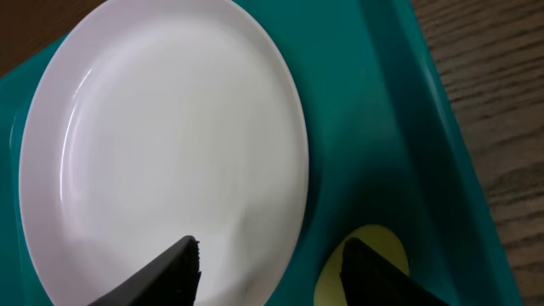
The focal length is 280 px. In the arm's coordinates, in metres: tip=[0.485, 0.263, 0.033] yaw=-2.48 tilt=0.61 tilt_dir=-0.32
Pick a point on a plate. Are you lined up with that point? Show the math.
Plate: at (165, 149)
Spot straight below the gripper: (288, 237)
Offset right in the picture ~ -0.074 m
Offset up in the picture ~ 0.040 m
Picture right, in the arm's axes = (cos(yaw), sin(yaw)) = (cos(-2.48), sin(-2.48)) = (-0.789, -0.614)
Picture up, in the arm's axes = (-sin(yaw), cos(yaw)) = (0.614, -0.789)
Move = offset right * picture right + offset up * picture up = -0.074 * (-0.789, -0.614) + 0.040 * (0.614, -0.789) = (0.083, 0.014) m
New position = tip + move = (0.485, 0.263) + (0.083, 0.014) = (0.568, 0.277) m
Distance to move = sqrt(0.083**2 + 0.014**2) = 0.084 m
Lined up (within 0.02 m)? 0.084 >= 0.02, so no
